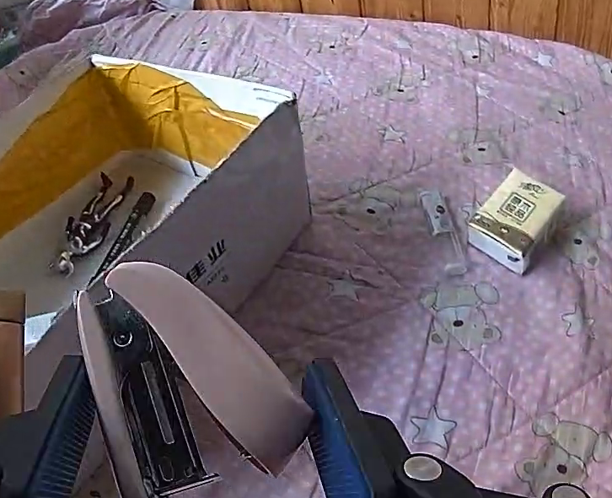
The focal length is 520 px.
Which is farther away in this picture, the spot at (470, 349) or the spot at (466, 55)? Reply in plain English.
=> The spot at (466, 55) is further.
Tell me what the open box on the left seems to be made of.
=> The open box seems to be made of cardboard.
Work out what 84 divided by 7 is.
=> 12
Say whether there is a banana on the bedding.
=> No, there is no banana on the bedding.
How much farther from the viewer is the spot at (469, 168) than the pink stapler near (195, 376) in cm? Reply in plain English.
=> 34.2 cm, approximately.
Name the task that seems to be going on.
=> Moving a stapler into or out of a box
